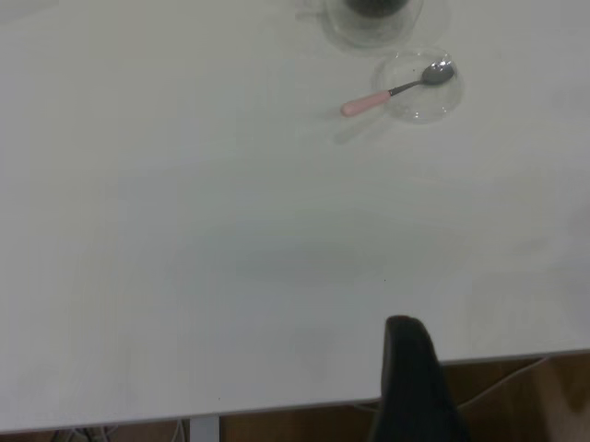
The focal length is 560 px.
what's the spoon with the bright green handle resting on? the spoon's handle is actually pink, not green, and it's resting on a clear round dish or lid.
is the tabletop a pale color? yes, the tabletop is a pale whitish color.
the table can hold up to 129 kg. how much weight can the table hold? it can hold up to 129 kg.
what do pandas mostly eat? pandas mostly eat bamboo.
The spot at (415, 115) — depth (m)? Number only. 0.56
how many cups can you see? just one
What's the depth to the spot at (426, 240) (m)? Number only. 0.51
